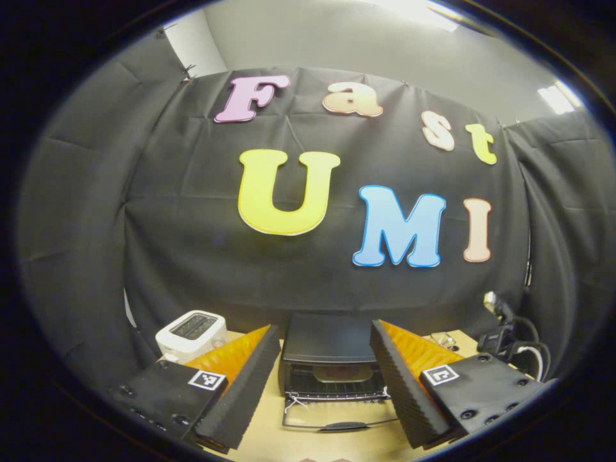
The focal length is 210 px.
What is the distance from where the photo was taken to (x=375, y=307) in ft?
2.247

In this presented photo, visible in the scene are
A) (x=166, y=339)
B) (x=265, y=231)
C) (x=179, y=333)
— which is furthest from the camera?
(x=265, y=231)

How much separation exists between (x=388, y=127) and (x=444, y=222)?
0.498m

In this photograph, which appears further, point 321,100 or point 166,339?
point 321,100

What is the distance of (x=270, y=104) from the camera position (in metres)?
0.691

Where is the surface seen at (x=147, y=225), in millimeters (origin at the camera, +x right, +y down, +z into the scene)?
(-649, -30, 644)

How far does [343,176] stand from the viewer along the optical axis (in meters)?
0.693

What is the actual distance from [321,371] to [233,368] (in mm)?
485

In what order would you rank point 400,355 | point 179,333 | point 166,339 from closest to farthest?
point 400,355, point 166,339, point 179,333

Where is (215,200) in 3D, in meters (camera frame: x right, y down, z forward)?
(-0.330, -0.124, 0.669)

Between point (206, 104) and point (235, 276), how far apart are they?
861 millimetres

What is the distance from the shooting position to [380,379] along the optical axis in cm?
38.8

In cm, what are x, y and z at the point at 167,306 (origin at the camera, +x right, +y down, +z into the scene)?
(-60.0, 35.3, 66.0)

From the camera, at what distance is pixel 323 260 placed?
2.247ft

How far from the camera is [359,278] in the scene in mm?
686

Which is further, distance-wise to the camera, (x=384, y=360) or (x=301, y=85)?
(x=301, y=85)

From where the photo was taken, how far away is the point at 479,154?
698 millimetres

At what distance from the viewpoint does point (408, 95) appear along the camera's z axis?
688 mm

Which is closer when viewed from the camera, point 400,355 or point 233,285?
point 400,355

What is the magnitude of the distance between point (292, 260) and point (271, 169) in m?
0.362

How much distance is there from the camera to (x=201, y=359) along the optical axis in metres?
0.082

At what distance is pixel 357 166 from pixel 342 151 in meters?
0.086

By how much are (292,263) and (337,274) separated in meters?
0.161
